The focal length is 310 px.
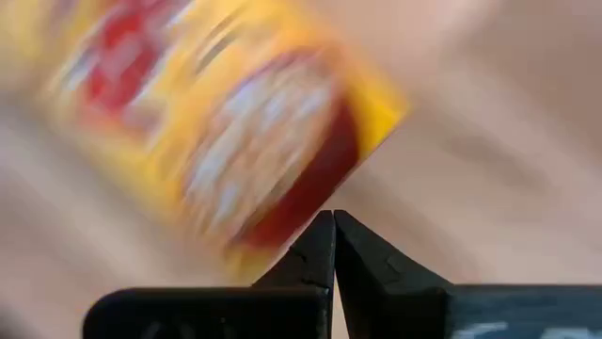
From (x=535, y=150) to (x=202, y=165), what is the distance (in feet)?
0.43

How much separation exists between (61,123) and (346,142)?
14.0cm

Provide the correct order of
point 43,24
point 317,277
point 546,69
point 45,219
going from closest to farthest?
point 317,277 < point 546,69 < point 43,24 < point 45,219

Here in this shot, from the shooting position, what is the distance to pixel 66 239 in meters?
0.17

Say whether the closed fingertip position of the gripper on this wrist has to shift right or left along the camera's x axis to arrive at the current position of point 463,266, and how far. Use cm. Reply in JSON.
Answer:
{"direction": "right", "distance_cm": 5.4}

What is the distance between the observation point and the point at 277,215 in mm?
133

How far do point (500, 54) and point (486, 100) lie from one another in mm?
16

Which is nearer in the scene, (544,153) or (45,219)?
(544,153)

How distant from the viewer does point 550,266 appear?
0.12m

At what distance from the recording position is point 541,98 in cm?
10.5

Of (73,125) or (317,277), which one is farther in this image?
(73,125)

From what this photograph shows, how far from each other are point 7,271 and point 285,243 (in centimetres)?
17.9

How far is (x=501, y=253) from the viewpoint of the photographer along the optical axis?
0.12m

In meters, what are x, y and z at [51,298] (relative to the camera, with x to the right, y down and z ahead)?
(-0.151, 0.076, 0.180)

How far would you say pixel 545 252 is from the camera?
0.12 meters

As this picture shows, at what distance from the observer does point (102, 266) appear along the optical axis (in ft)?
0.54

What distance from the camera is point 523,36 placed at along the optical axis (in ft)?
0.33

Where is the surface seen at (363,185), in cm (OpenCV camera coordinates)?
(2.4, 0.6, 12.5)

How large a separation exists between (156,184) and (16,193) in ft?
0.30

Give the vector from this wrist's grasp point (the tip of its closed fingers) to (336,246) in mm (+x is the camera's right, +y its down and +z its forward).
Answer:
(-2, 3, -23)

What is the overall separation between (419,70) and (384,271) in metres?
0.08

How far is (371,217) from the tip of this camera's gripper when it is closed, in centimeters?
2.5

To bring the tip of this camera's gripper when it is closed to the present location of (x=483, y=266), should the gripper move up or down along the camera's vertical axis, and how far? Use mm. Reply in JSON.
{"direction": "down", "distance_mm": 20}

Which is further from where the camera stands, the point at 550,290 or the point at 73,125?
the point at 73,125

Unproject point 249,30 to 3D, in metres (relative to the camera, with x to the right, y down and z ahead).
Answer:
(-0.022, -0.055, 0.120)

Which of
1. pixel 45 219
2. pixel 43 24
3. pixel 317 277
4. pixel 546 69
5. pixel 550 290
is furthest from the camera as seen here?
pixel 45 219

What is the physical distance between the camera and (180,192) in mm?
144
